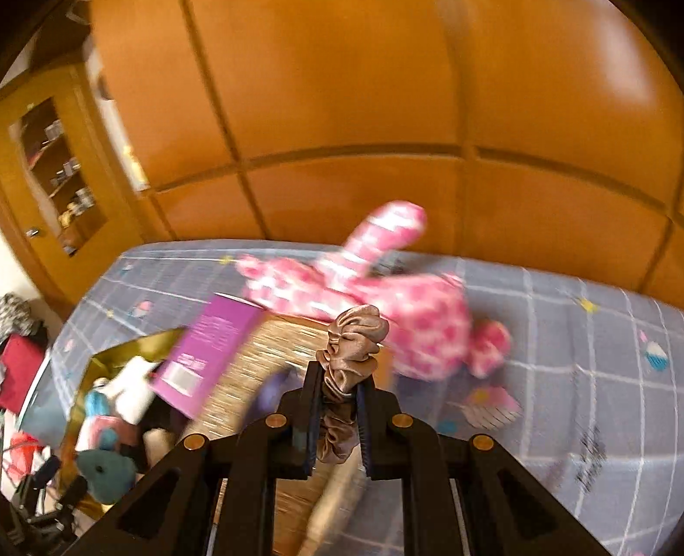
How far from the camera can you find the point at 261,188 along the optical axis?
0.457 metres

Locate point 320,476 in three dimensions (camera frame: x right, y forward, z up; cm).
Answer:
(-1.2, 11.9, -11.1)

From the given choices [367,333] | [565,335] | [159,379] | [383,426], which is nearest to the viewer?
[383,426]

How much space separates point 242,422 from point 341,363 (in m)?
0.100

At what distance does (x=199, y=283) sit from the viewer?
45.8cm

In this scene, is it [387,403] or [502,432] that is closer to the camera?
[387,403]

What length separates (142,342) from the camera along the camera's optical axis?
31.3 centimetres

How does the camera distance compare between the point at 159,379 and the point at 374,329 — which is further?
the point at 159,379

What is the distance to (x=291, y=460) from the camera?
5.8 cm

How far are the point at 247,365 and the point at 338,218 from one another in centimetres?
32.0

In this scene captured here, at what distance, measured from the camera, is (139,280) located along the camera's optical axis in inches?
21.72

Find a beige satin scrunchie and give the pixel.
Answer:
[350, 347]

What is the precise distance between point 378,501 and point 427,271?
297mm

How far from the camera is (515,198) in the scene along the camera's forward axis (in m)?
0.300

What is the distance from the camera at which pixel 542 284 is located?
0.996 ft

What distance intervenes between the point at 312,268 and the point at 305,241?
242 mm

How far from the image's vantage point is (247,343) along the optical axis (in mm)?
194

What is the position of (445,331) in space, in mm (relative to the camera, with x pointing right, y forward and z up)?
(76, 182, -38)

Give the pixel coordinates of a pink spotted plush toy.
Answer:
(413, 307)
